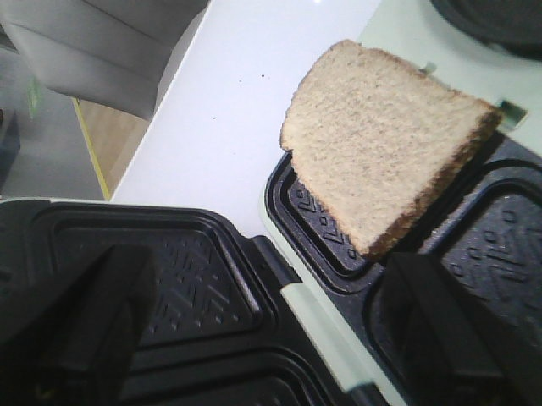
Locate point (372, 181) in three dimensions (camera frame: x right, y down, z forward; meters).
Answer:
(0.062, -0.002, 0.256)

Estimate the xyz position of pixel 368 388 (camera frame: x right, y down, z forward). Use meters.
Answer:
(0.055, 0.115, 0.235)

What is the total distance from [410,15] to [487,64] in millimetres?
65

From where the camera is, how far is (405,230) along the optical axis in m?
0.244

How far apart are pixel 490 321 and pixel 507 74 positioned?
184 mm

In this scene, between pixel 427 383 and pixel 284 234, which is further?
pixel 284 234

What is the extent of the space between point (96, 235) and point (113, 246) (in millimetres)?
172

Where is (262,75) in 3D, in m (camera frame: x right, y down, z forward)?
(-0.010, -0.123, 0.470)

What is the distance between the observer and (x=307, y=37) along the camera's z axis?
0.428m

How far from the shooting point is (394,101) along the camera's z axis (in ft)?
0.849

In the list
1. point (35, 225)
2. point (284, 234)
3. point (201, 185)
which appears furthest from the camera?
point (201, 185)

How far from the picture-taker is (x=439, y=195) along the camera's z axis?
9.31 inches

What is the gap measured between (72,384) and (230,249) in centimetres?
23.4

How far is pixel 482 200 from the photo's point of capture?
221 mm

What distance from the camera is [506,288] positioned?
0.206m

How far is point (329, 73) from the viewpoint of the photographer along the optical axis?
1.011ft

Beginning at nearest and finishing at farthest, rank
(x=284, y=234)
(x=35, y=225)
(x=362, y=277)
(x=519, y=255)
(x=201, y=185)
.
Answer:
(x=519, y=255) < (x=35, y=225) < (x=362, y=277) < (x=284, y=234) < (x=201, y=185)

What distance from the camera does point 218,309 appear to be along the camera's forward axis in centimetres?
25.0

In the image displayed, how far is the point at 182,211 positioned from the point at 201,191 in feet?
0.635

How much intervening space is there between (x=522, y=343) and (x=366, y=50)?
0.815 feet

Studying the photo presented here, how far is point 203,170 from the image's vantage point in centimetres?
51.3

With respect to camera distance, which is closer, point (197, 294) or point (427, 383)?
point (427, 383)
